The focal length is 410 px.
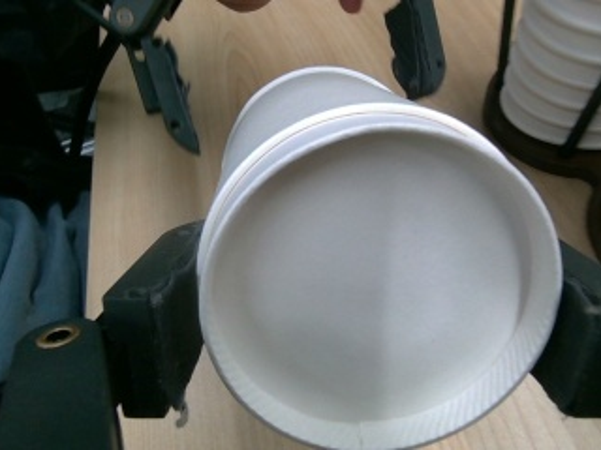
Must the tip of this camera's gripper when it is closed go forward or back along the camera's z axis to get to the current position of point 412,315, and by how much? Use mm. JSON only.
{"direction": "back", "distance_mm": 35}

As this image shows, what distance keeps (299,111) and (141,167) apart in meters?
0.26

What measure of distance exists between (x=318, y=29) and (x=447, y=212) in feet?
1.06

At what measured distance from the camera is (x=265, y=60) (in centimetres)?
33.9

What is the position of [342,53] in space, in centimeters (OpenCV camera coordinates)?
(3.4, -13.8, 32.5)

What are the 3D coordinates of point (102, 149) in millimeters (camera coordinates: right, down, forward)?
(-155, -60, 325)

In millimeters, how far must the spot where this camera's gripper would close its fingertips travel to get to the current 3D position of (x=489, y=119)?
192

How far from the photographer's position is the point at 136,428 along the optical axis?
0.21 metres

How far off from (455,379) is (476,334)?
1.0 centimetres

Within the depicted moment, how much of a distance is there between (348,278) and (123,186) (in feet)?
0.87

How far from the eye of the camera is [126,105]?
34.6 cm

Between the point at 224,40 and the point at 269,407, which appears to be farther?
the point at 224,40

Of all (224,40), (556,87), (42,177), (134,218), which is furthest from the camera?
(224,40)

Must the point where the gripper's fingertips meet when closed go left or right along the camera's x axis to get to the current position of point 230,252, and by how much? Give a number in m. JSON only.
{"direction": "left", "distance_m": 0.026}

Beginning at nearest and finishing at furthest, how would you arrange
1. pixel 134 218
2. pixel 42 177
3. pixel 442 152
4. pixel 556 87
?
pixel 442 152
pixel 556 87
pixel 134 218
pixel 42 177

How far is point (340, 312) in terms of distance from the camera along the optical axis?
7.7cm

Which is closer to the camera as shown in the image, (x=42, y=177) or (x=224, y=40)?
(x=42, y=177)

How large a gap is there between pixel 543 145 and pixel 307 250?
0.22 m

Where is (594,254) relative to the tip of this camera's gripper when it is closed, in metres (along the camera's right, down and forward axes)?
(0.139, 0.007, 0.092)

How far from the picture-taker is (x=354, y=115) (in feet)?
0.22

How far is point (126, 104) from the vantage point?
1.138 feet

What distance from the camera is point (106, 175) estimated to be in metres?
0.31

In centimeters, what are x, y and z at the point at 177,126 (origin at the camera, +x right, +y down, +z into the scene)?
(-4.7, -3.8, 15.7)

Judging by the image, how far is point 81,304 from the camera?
0.27m

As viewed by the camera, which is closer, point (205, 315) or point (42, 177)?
point (205, 315)

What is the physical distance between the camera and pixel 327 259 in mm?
74

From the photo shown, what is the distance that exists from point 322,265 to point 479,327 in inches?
1.33
